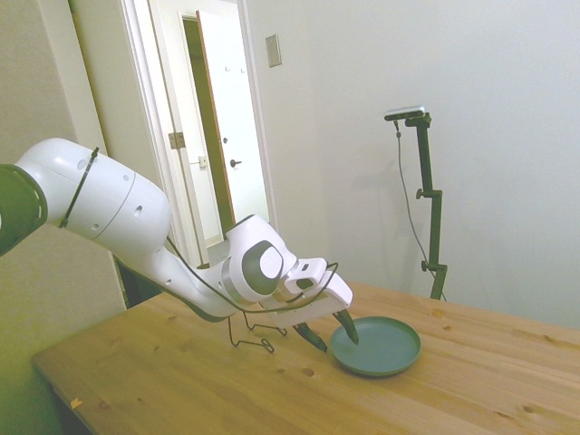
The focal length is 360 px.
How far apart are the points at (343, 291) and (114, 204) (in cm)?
42.6
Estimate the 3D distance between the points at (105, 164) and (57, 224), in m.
0.09
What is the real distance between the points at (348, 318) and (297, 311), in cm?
10.5
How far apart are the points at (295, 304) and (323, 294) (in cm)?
7.4
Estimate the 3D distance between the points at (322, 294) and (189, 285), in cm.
25.1
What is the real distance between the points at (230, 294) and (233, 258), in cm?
5.9
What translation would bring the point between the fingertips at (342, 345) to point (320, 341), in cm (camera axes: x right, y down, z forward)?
-4.6, -0.4, 1.6
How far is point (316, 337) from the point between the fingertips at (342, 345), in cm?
5.7
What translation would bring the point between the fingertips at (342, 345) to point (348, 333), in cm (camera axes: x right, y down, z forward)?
0.7, -4.1, -4.2
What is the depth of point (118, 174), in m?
0.45
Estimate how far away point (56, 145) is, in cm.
41.9
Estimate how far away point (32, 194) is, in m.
0.37
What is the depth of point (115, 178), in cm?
44.7
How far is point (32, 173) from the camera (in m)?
0.40
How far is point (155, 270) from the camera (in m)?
0.56
